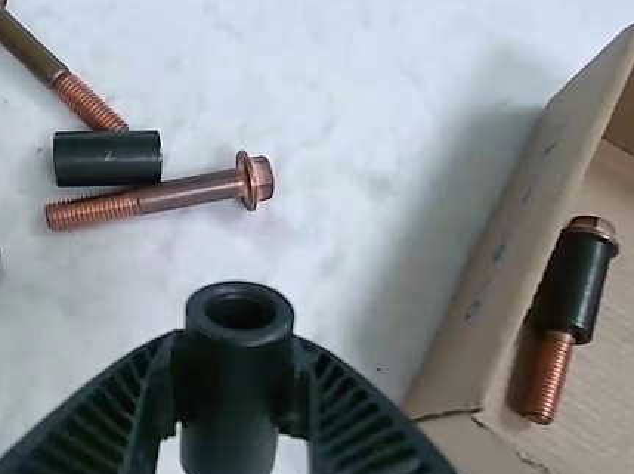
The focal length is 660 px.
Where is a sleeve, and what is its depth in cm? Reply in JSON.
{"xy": [235, 412], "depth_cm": 12.1}
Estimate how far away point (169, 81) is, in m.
0.234
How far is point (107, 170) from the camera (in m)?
0.205
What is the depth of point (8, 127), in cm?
21.8
